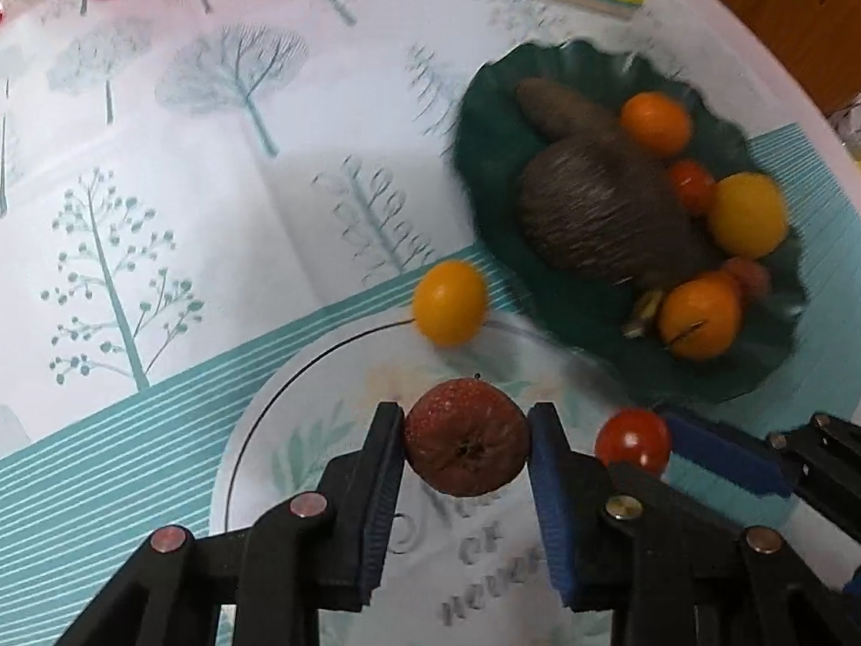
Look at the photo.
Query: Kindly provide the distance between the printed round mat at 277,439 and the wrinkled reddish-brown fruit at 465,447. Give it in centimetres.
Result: 10
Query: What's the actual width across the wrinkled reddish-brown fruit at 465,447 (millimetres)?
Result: 31
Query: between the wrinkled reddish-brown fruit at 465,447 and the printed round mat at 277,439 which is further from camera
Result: printed round mat
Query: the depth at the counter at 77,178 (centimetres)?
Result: 19
